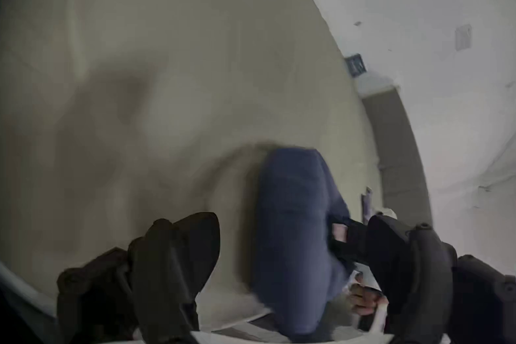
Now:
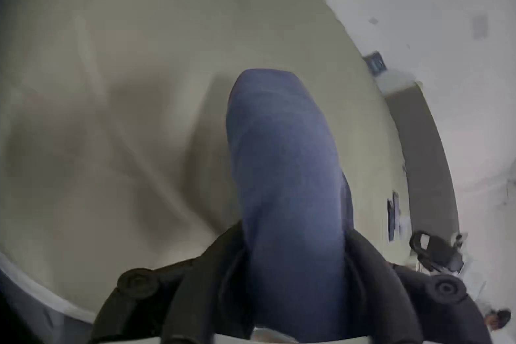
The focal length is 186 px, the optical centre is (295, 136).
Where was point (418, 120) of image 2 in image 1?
[394, 122]
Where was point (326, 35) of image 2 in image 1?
[309, 24]
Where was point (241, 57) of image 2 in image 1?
[222, 12]
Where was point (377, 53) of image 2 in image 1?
[358, 55]
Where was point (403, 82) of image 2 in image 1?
[381, 85]
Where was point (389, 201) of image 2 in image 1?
[363, 196]
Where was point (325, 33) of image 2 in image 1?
[308, 22]
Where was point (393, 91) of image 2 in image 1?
[371, 93]
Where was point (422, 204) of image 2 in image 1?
[395, 205]
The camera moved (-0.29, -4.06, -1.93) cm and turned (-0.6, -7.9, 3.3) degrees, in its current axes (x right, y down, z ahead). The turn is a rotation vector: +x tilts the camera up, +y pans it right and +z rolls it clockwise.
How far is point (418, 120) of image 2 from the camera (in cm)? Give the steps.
Same point in image 1: (394, 122)
Lens distortion: too large to triangulate
Estimated depth ≈ 106.7 cm
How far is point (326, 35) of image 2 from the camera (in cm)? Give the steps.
Same point in image 1: (309, 24)
Lens distortion: too large to triangulate
Estimated depth ≈ 49.6 cm
